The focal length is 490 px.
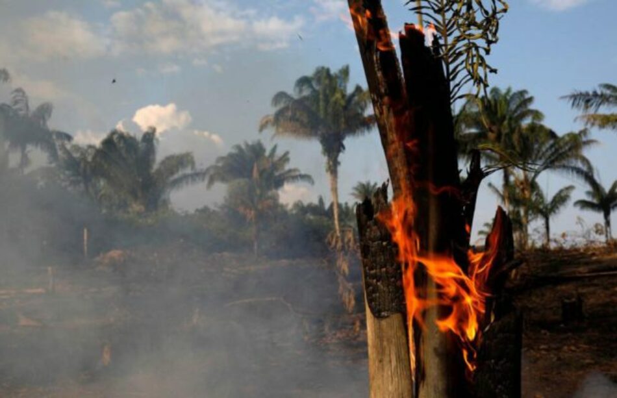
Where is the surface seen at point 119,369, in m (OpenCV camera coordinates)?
(-4.63, 4.19, 12.00)

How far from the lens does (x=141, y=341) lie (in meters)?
14.9

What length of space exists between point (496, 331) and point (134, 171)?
37.3 m

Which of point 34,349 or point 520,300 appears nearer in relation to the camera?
point 34,349

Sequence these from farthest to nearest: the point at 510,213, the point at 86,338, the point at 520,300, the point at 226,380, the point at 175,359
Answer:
the point at 510,213 → the point at 520,300 → the point at 86,338 → the point at 175,359 → the point at 226,380

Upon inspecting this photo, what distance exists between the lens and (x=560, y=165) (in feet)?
100.0

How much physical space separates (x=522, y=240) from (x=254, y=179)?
2053 centimetres

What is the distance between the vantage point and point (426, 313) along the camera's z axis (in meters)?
3.16

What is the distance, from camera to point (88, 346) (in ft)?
46.9

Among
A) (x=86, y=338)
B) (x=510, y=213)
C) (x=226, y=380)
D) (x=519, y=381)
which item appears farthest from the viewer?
(x=510, y=213)

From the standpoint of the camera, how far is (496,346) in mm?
2982

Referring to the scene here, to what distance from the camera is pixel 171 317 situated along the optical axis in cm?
1933

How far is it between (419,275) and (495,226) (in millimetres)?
584

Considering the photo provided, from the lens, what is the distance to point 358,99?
35469 millimetres

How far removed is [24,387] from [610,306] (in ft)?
58.9

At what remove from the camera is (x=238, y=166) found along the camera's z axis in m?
43.9

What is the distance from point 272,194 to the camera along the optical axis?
136 ft

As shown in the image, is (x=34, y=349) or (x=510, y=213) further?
(x=510, y=213)

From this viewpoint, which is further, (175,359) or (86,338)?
(86,338)

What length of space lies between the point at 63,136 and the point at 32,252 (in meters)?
12.0

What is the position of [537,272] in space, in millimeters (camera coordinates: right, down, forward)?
(11462, 3674, 24469)

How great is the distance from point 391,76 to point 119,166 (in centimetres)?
3662

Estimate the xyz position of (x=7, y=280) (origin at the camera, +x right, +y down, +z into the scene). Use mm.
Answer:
(-13782, 3747, 22375)
